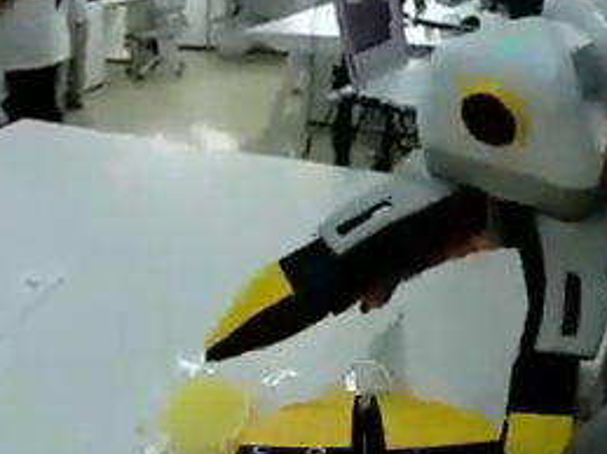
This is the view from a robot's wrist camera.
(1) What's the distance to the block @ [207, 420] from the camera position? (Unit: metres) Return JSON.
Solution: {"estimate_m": 0.382}
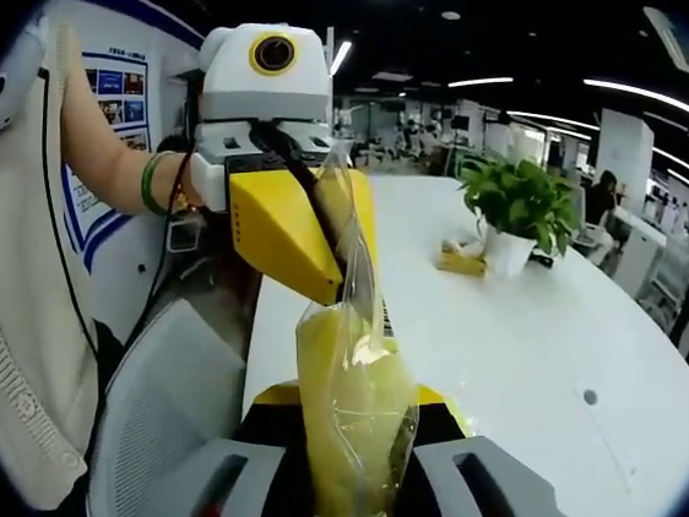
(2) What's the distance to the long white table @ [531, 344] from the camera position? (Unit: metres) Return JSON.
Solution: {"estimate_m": 0.407}
